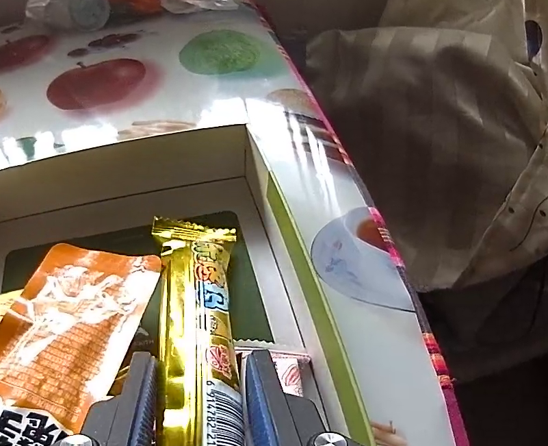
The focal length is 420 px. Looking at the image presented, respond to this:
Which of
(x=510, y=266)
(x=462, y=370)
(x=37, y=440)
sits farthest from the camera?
(x=462, y=370)

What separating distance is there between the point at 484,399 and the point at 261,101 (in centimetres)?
69.3

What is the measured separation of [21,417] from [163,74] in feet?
0.892

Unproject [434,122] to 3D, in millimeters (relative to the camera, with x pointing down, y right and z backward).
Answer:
(-118, 191, -460)

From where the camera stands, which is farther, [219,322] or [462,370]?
[462,370]

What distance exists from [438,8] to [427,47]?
0.117m

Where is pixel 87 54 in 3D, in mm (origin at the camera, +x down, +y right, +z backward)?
(-161, -166, -342)

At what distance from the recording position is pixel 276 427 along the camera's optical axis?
0.084 m

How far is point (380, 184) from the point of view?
20.30 inches

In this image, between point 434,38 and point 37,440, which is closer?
point 37,440

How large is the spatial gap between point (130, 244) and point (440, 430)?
0.526 ft

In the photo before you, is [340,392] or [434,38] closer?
[340,392]

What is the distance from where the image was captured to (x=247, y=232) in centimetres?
19.9

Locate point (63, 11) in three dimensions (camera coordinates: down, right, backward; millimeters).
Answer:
(-233, -212, -370)

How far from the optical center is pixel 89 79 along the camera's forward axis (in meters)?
0.307

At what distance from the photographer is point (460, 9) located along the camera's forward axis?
0.491 meters

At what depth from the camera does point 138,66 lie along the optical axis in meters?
0.320

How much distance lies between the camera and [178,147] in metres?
0.199

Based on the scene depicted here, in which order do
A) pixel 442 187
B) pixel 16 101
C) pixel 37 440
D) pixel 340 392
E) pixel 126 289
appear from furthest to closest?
1. pixel 442 187
2. pixel 16 101
3. pixel 126 289
4. pixel 340 392
5. pixel 37 440

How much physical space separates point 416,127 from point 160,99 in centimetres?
31.4

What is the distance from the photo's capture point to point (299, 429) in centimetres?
8.5

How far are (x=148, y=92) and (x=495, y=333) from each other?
0.538 m

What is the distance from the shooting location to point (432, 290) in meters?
0.463
